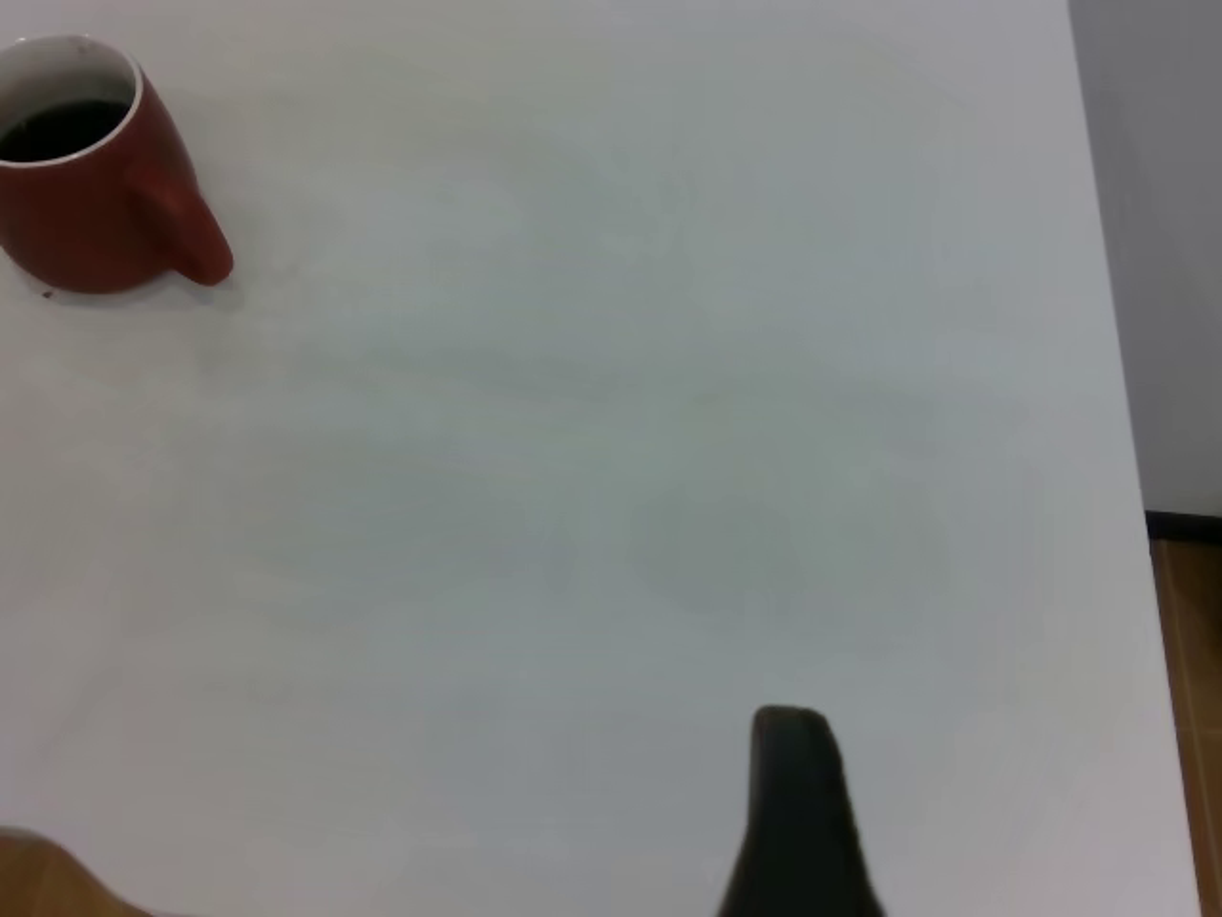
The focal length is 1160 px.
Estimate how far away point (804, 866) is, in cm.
9.3
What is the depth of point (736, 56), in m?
0.665
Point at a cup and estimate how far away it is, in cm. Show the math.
Pixel: (86, 193)
Edges: (117, 50), (117, 293)
Span in pixels = 293 − 50 = 243 px
Actual span ≈ 11.1 cm
Distance = focal length × actual span ÷ span in pixels = 1160 × 11.1 ÷ 243 = 53.0 cm
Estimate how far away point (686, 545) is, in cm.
52.5
